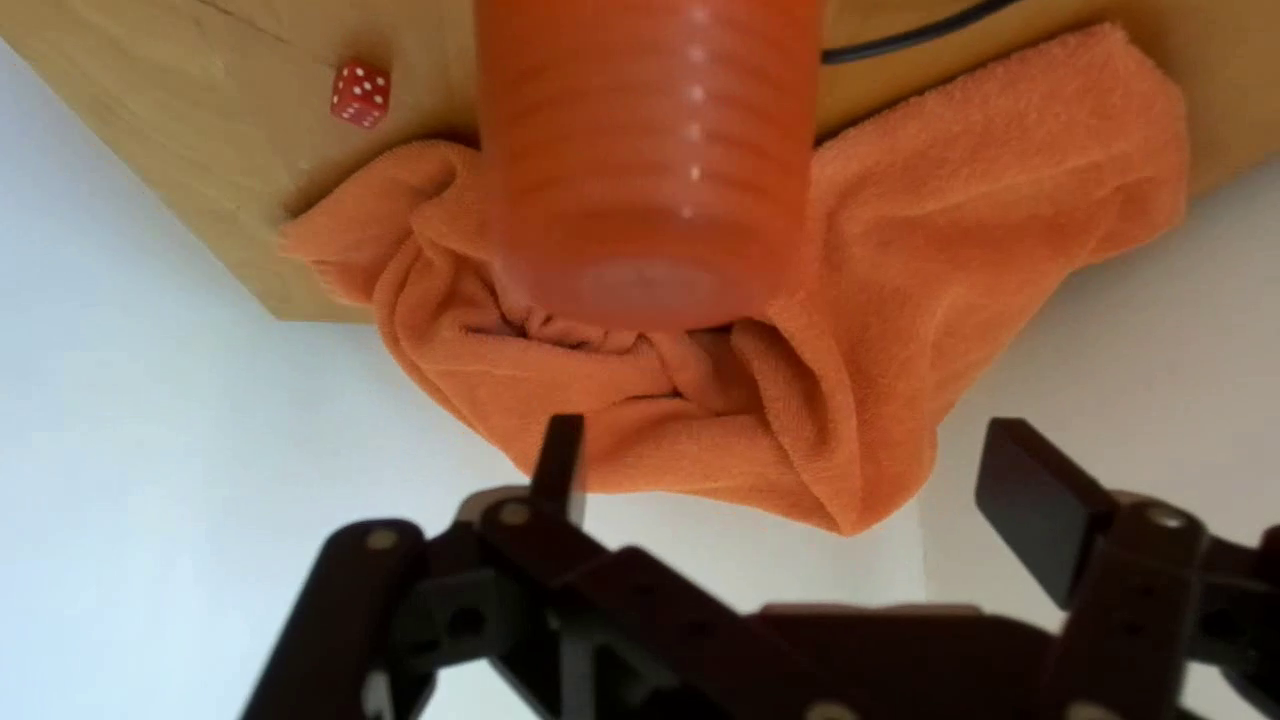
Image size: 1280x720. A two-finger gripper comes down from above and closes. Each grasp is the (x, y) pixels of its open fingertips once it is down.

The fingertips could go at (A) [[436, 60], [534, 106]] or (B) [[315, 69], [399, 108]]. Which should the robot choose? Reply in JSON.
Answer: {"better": "B", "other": "misses"}

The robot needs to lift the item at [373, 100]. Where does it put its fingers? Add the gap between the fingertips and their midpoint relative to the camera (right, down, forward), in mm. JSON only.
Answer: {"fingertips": [[307, 60], [413, 108]], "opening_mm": 39, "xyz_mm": [-101, -99, 262]}

